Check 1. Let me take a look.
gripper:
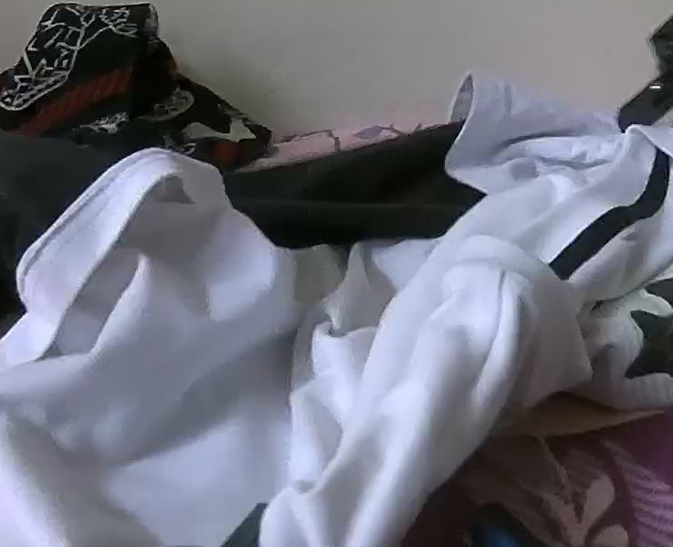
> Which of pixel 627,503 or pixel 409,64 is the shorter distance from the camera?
pixel 627,503
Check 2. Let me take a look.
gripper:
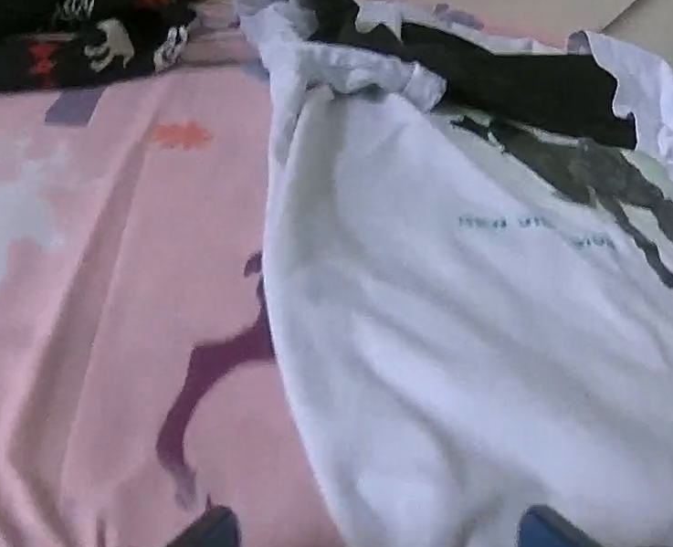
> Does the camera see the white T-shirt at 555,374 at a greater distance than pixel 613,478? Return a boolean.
true
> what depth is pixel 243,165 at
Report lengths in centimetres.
about 32.1 cm
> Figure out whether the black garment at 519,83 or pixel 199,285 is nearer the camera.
pixel 199,285
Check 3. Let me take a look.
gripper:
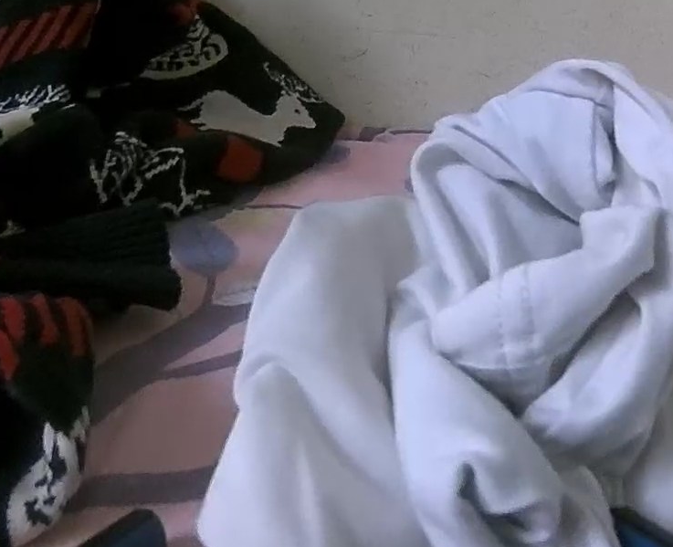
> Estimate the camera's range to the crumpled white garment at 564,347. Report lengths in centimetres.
about 12.6 cm
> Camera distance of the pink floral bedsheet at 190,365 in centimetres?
about 20.6 cm
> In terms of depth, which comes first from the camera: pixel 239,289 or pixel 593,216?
pixel 593,216
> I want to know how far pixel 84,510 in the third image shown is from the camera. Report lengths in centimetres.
about 15.3 cm
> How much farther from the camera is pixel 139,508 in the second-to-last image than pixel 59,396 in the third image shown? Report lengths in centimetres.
2.6 cm
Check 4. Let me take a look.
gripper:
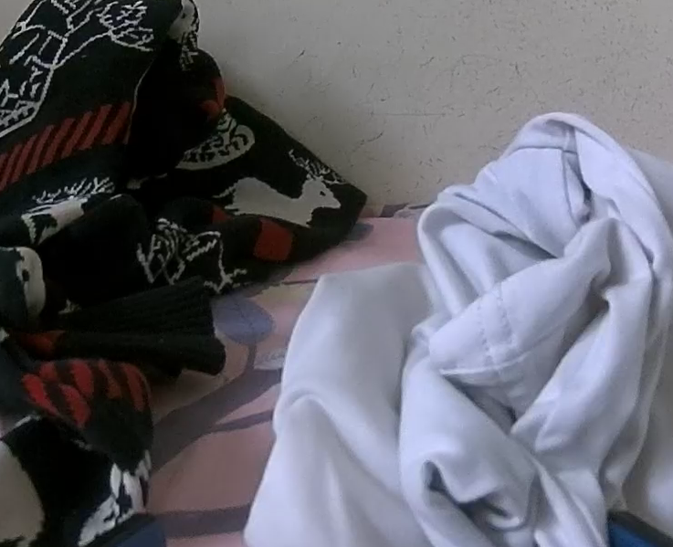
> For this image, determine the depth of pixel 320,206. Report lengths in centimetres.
about 40.2 cm
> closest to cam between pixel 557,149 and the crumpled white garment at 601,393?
the crumpled white garment at 601,393
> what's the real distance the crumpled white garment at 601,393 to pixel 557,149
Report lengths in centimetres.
about 6.8 cm
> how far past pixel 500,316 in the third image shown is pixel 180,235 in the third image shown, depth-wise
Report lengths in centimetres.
about 14.9 cm
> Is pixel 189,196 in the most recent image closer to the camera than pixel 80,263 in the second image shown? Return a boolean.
false
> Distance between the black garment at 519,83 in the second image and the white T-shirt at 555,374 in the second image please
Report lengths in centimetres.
about 31.2 cm
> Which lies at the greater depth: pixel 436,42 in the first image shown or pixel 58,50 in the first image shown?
pixel 436,42 in the first image shown
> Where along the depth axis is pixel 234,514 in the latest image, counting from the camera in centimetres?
about 18.9 cm
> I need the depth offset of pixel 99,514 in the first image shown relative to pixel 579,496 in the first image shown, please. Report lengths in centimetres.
about -3.0 cm
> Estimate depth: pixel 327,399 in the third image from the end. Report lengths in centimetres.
about 20.8 cm
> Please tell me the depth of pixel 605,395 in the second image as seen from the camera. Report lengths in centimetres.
about 24.5 cm
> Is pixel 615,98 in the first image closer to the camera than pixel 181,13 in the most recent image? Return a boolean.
false
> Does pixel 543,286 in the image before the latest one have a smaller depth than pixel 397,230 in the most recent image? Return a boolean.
true
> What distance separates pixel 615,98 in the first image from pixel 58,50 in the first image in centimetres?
about 52.9 cm
